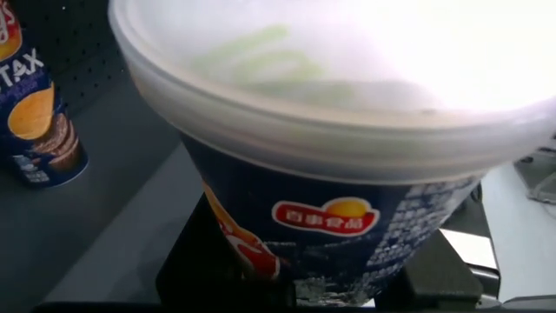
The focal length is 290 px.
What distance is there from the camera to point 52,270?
22.9 cm

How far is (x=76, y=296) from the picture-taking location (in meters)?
0.219

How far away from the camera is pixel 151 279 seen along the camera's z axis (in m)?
0.238

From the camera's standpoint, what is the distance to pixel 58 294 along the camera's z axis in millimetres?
218
